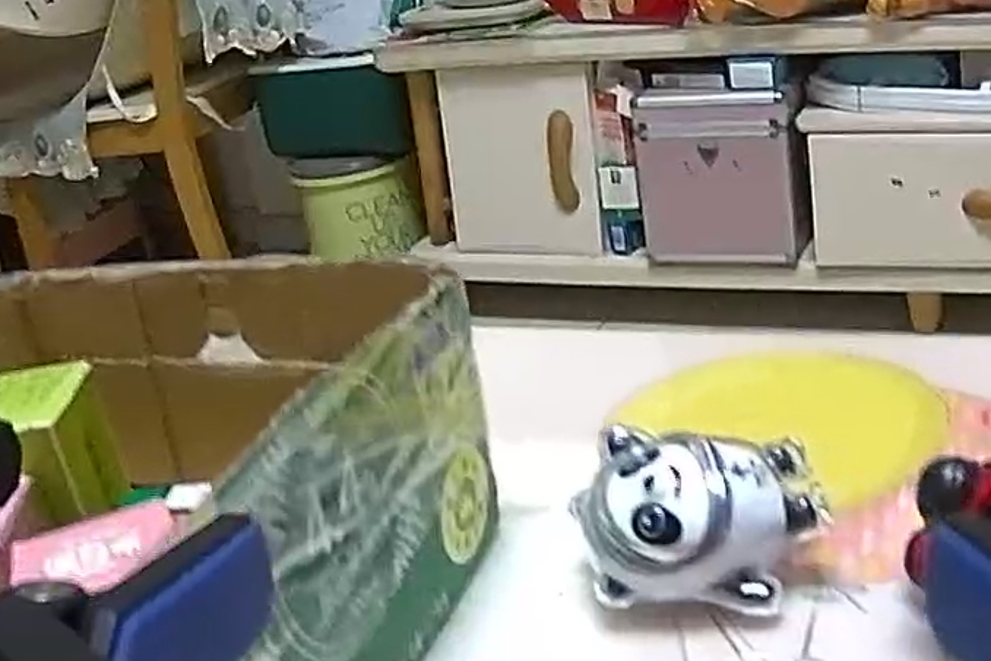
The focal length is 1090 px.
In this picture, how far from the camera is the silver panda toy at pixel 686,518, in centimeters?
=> Estimated at 31.9 centimetres.
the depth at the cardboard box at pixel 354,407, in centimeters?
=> That's 27.8 centimetres.
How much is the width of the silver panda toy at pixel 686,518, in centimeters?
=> Somewhere near 5.1 centimetres.
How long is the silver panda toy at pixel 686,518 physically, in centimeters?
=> That's around 7.5 centimetres.
